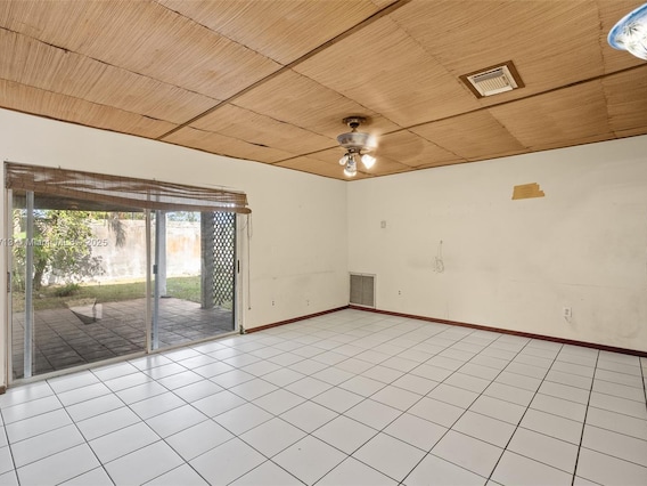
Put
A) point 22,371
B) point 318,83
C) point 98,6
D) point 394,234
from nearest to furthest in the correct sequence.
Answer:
point 98,6, point 318,83, point 22,371, point 394,234

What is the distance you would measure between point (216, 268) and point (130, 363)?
168cm

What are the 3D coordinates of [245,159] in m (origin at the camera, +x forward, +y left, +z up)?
(5.16, 1.19, 1.28)

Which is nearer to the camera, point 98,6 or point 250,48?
point 98,6

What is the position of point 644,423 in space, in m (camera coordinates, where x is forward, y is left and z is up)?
(2.63, -2.51, -1.41)

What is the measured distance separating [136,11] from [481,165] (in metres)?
4.91

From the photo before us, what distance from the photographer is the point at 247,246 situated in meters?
5.23

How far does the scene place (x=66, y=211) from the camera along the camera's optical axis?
365 cm

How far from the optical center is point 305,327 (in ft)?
18.3

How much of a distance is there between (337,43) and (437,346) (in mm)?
3879

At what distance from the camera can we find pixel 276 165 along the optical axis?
563 centimetres

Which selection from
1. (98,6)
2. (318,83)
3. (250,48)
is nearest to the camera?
(98,6)

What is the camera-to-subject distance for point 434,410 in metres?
2.89

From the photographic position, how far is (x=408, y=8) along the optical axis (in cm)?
182

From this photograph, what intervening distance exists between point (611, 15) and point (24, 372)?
5.53 m

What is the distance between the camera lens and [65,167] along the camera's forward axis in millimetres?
3545

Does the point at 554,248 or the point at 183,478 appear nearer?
the point at 183,478

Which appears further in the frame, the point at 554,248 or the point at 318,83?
the point at 554,248

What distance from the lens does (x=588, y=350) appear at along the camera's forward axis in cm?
432

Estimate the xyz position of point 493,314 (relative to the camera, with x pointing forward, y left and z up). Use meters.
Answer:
(5.22, -2.64, -1.10)

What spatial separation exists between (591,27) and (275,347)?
14.3 ft

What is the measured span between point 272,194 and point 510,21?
419 cm

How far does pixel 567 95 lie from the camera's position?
115 inches
